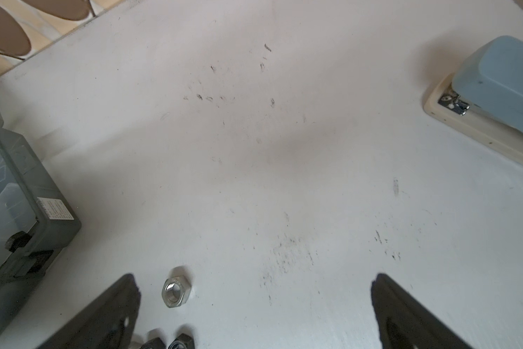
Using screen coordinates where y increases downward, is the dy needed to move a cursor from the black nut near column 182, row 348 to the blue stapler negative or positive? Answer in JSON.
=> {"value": "negative"}
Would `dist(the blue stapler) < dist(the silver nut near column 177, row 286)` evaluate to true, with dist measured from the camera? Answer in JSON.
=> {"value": "yes"}
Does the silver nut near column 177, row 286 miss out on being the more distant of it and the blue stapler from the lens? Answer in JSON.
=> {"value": "no"}
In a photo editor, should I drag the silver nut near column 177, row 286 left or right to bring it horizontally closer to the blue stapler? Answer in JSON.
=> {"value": "right"}
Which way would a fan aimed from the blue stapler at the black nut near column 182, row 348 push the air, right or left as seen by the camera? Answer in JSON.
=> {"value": "left"}
